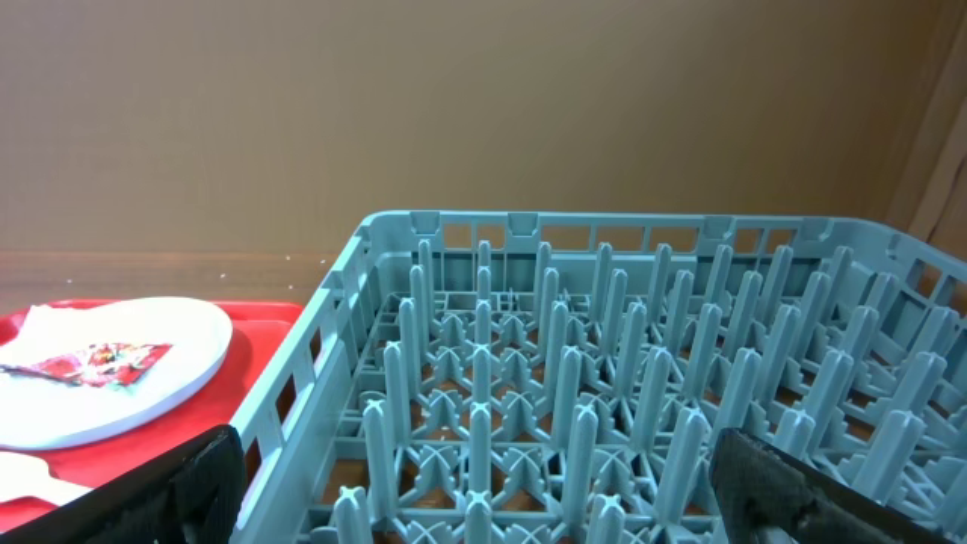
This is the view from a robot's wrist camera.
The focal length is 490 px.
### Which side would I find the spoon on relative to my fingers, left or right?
left

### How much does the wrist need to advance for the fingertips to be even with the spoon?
about 144 mm

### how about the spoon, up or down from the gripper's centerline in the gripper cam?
down

